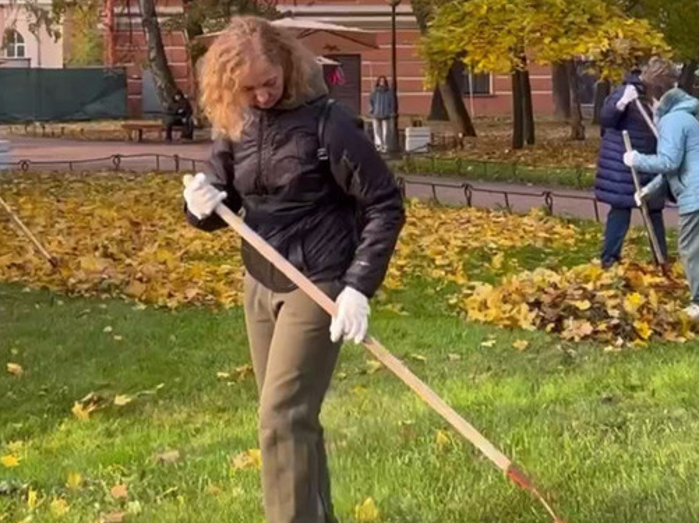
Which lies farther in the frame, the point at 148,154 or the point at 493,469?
the point at 148,154

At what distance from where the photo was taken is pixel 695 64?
36593 mm

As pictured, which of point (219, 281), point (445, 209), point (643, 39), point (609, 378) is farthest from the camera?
point (643, 39)

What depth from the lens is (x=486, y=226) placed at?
14875 millimetres

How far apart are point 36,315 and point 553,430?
4968mm

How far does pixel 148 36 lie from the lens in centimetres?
3469

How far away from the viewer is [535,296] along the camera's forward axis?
9095mm

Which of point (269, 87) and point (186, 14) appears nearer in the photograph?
point (269, 87)

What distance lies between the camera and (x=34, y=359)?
8.14 m

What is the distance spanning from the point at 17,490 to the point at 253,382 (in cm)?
246

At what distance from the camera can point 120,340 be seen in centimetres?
875

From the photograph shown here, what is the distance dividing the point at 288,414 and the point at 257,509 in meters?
1.05

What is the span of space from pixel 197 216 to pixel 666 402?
3400 millimetres

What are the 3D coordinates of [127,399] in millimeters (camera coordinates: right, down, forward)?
(-1193, 743, 7037)

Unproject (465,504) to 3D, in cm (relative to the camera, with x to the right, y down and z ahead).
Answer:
(41, 87, 473)

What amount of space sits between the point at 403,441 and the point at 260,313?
1.97m

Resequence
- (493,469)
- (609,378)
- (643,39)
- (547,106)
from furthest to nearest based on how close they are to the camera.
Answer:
(547,106), (643,39), (609,378), (493,469)

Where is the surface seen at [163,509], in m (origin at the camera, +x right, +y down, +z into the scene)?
(-0.69, 0.92, 4.87)

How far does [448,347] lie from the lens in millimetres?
8406

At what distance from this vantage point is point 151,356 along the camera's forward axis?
8281mm

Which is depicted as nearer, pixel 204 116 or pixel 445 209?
pixel 204 116

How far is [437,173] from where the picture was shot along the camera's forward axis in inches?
931

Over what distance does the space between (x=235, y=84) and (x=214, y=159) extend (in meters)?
0.38
